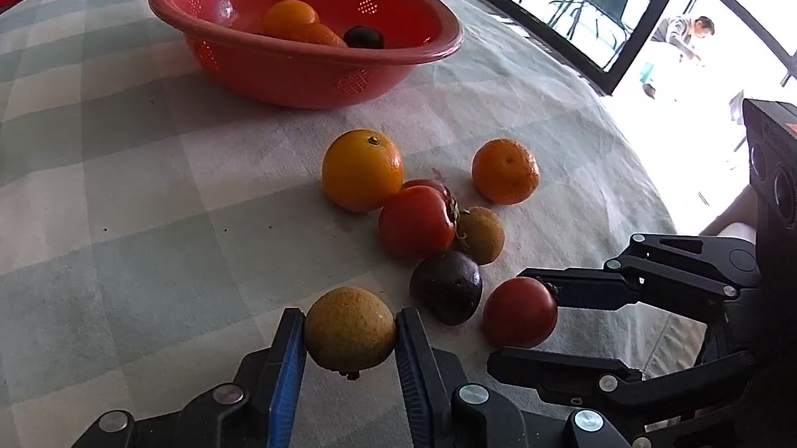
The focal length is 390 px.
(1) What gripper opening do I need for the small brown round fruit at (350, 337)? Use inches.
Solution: 1.1 in
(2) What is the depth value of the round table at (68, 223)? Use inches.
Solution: 5.4 in
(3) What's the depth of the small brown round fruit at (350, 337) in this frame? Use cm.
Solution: 10.6 cm
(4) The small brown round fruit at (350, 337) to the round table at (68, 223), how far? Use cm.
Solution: 13.2 cm
